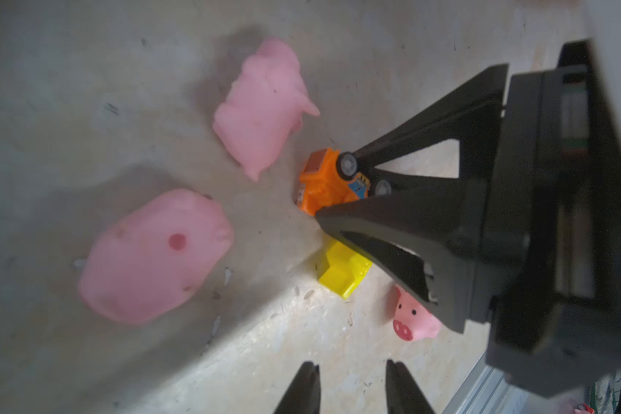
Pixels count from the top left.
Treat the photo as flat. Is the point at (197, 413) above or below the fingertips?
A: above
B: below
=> B
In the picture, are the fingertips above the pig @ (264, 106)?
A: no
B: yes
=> A
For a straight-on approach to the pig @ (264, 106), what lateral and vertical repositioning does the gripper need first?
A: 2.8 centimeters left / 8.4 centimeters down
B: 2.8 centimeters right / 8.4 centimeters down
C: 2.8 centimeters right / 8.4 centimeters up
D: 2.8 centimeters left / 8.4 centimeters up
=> D
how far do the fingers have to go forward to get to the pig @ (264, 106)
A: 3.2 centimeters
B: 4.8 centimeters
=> A
